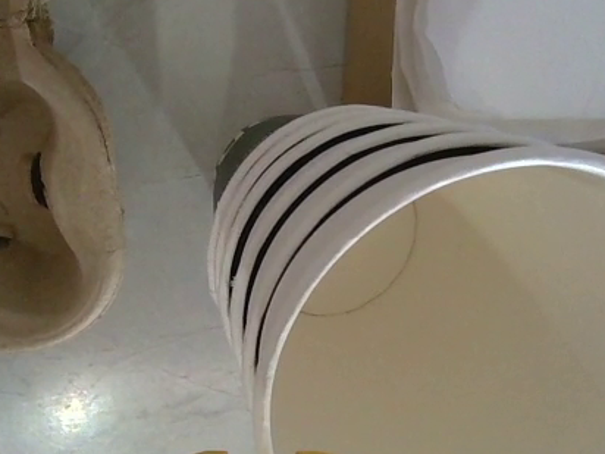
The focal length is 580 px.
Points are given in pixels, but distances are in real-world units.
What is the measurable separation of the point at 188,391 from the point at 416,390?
0.17 metres

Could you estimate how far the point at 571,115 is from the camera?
27.4 centimetres

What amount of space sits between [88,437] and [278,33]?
0.23 meters

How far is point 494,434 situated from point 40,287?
16.0cm

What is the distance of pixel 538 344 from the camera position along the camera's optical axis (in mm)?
151

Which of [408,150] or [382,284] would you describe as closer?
[408,150]

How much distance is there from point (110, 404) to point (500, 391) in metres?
0.21

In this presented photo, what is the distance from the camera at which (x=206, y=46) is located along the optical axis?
0.26m

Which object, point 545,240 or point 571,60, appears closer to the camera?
point 545,240

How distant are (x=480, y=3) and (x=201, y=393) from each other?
0.755 ft

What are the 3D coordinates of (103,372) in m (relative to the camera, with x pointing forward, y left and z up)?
(0.289, 0.103, -0.076)

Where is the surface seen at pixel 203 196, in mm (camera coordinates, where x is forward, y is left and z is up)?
(278, 48, 15)

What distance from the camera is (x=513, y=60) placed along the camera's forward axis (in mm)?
261

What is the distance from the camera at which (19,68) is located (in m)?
0.17

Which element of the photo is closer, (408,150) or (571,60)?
(408,150)

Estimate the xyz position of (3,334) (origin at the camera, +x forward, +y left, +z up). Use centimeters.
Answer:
(19.2, 10.5, -3.7)

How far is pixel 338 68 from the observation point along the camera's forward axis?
0.28m

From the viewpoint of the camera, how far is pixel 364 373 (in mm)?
184

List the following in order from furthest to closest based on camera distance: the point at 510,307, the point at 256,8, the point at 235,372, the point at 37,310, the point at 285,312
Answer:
1. the point at 235,372
2. the point at 256,8
3. the point at 37,310
4. the point at 510,307
5. the point at 285,312

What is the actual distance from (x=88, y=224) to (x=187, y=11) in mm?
117

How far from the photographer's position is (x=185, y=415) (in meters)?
0.31

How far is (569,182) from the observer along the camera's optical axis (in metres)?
0.12

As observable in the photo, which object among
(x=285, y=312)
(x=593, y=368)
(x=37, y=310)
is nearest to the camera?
(x=285, y=312)
